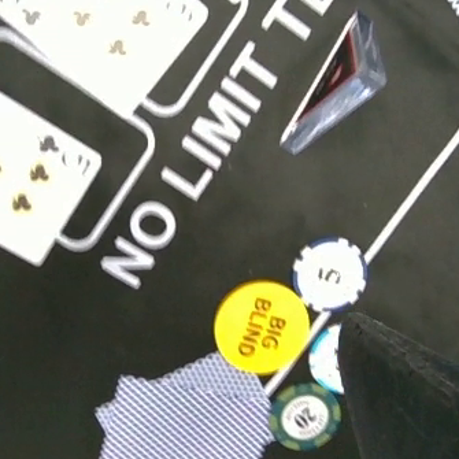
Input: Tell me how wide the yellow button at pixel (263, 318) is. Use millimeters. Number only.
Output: 50
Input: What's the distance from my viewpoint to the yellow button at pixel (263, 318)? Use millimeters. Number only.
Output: 310
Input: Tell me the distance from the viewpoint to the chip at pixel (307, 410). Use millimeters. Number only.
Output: 328
